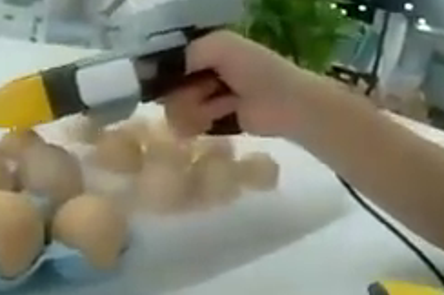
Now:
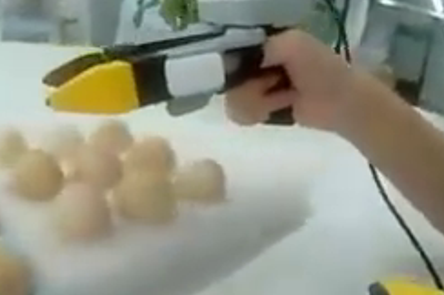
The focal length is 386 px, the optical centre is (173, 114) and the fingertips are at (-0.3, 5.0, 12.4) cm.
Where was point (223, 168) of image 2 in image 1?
[277, 166]
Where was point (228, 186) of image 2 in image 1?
[278, 183]
